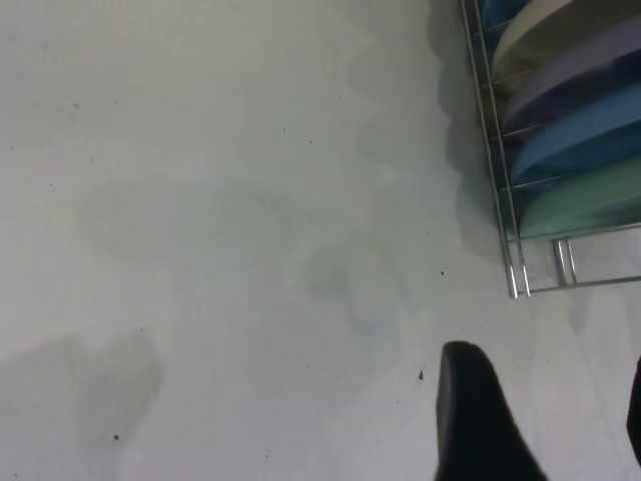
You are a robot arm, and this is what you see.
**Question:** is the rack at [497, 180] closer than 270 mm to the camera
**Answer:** no

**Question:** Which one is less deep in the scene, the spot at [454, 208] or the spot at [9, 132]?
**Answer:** The spot at [9, 132] is closest.

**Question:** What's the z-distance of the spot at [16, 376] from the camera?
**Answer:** 190 mm, roughly.

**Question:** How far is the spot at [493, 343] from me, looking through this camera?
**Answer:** About 409 mm.

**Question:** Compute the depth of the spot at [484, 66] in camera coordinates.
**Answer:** It's roughly 434 mm from the lens.

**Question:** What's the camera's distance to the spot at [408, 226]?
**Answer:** 358 mm, roughly.

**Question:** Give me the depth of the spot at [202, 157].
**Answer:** It's about 255 mm away.

